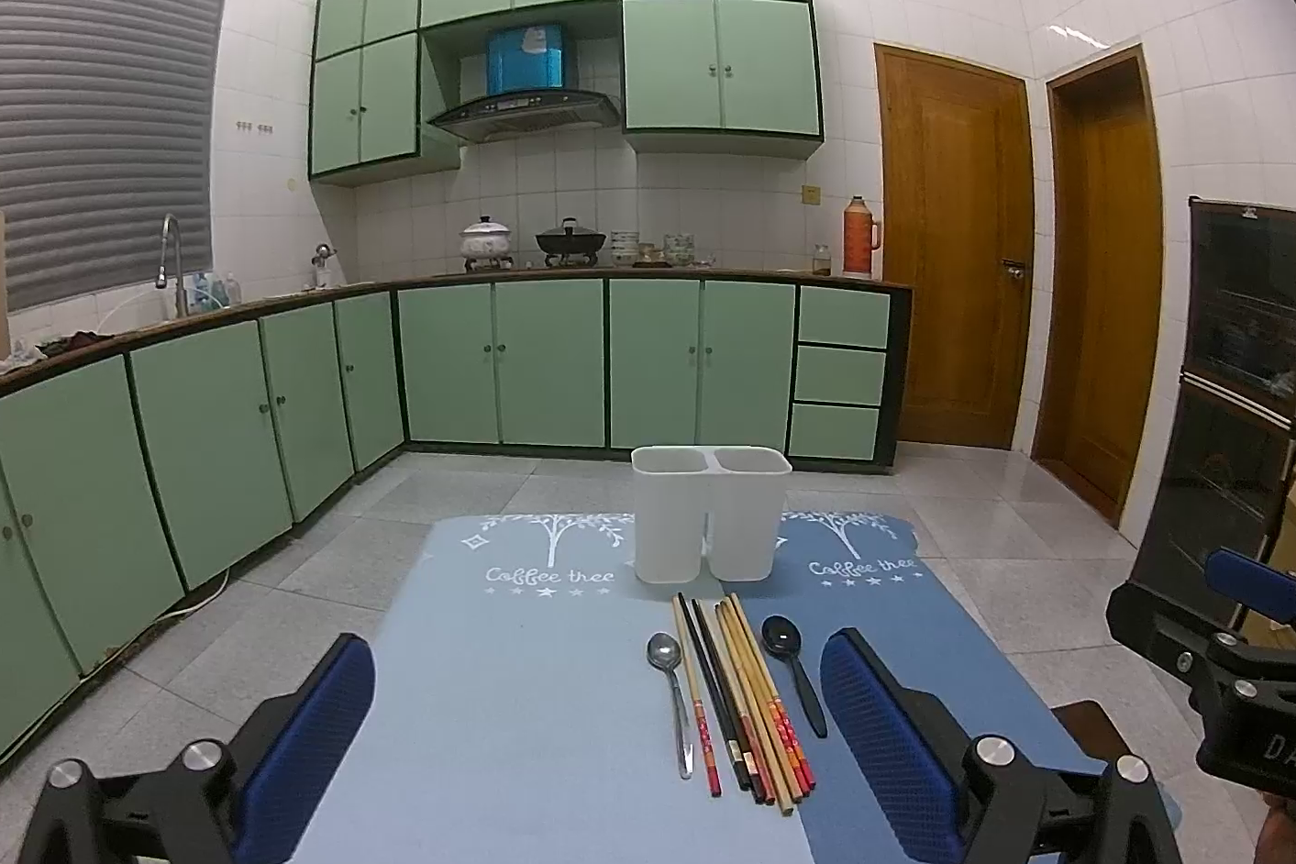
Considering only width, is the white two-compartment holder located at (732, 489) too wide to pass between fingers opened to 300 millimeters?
No.

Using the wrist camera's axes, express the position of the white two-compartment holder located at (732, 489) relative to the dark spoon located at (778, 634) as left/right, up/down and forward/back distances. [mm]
left: 30, up: 123, forward: 62

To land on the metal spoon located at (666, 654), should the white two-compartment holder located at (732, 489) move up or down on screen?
down

